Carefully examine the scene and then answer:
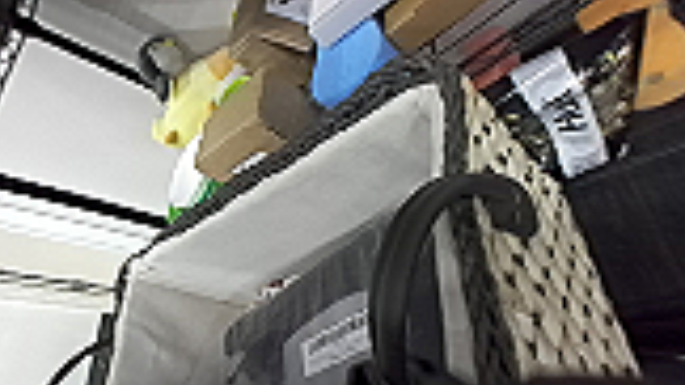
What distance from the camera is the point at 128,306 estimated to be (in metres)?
0.340

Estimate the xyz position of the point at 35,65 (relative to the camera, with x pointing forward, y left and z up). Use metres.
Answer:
(0.678, 0.583, 0.241)

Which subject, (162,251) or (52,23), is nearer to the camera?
(162,251)

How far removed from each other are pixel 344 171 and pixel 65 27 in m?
0.683

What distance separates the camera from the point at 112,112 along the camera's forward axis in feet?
2.549

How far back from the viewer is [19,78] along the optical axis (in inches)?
27.46

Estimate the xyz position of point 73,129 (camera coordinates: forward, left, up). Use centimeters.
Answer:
(80.2, 60.1, 14.2)

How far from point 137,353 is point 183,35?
1.784 ft

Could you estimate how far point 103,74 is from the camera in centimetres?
70.4

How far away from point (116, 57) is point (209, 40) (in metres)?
0.188

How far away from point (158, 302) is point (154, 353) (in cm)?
4.6

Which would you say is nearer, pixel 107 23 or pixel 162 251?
pixel 162 251

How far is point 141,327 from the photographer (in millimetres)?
335

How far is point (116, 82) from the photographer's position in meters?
0.722

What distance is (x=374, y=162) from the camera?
23.3cm

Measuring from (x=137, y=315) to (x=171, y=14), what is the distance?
511 millimetres

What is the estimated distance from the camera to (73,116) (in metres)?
0.777

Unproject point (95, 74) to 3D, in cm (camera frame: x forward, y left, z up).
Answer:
(70.2, 48.3, 23.1)

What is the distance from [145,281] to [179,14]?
1.566 feet

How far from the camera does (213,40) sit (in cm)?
66.2
